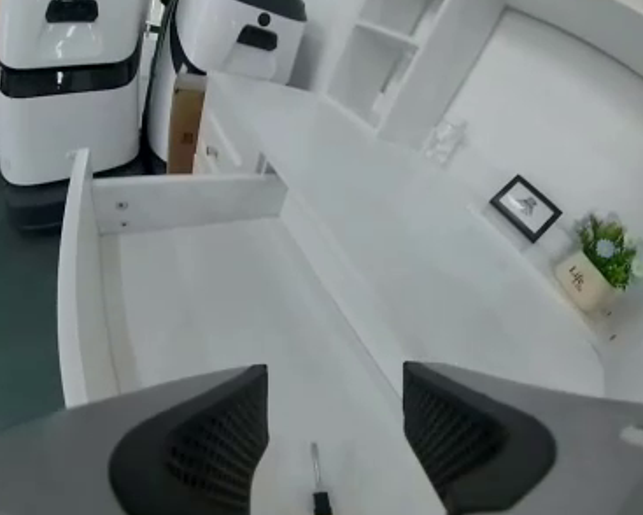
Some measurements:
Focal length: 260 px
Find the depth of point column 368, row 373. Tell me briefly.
The camera sees point column 368, row 373 at a depth of 32.1 centimeters.
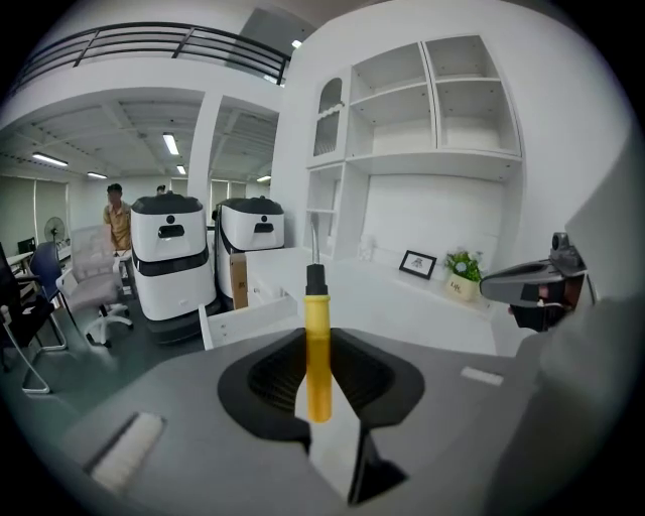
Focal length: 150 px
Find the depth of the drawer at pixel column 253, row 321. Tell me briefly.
The camera sees the drawer at pixel column 253, row 321 at a depth of 41.5 centimeters.
